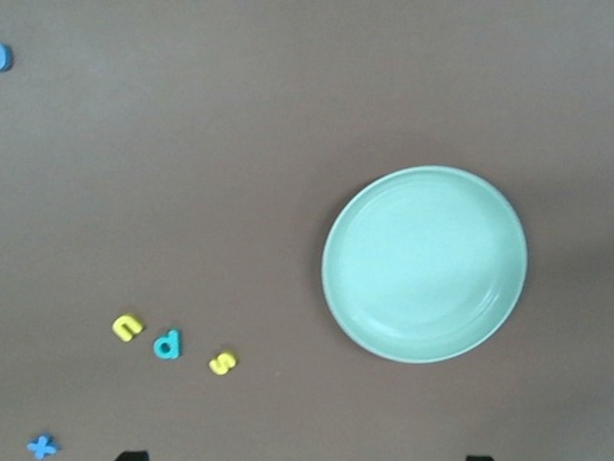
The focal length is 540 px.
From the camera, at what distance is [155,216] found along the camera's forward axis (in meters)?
0.54

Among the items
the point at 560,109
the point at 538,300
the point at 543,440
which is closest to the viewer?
the point at 560,109

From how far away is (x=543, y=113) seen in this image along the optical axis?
502 millimetres

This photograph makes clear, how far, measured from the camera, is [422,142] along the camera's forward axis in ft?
1.68

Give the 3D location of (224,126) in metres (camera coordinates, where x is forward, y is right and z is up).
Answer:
(0.516, -0.075, 0.096)

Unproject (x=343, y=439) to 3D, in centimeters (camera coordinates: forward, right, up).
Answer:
(58.7, 4.1, -23.5)

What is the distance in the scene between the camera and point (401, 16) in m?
0.49

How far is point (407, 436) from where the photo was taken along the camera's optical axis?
584mm

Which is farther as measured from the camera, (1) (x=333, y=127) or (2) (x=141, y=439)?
(2) (x=141, y=439)

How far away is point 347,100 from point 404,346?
0.821ft

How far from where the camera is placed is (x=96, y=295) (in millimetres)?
558

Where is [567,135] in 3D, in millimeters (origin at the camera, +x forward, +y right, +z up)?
(506, 250, 91)

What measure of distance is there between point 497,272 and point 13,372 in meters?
0.52

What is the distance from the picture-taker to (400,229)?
529 millimetres

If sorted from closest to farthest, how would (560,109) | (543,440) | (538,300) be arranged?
(560,109), (538,300), (543,440)

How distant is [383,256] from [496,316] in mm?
130

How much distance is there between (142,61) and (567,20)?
385 millimetres

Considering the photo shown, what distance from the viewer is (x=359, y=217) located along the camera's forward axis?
52.6 centimetres

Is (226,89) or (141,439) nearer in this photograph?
(226,89)

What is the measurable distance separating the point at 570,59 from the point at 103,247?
480mm

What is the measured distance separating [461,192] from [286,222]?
17.3cm

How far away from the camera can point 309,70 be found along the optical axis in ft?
1.65

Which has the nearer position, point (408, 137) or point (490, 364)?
point (408, 137)
